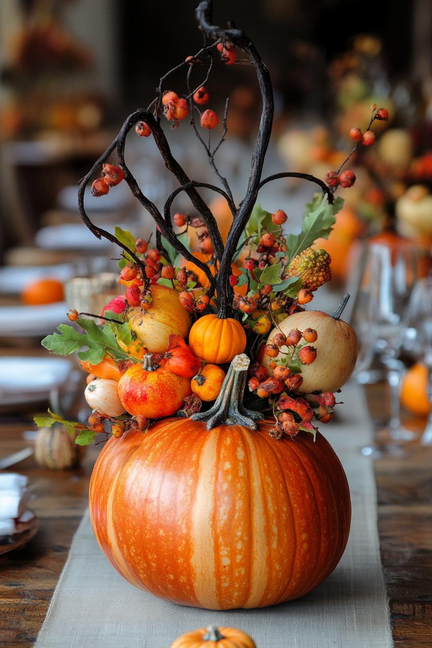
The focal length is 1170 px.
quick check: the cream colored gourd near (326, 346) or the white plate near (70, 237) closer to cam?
The cream colored gourd
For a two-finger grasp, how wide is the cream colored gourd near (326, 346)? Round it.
~9 cm
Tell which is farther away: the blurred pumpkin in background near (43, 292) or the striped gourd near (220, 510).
The blurred pumpkin in background
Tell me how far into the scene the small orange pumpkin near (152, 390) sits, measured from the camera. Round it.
~115 cm
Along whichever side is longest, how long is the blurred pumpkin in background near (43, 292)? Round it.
~9 cm
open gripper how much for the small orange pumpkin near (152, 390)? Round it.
~7 cm
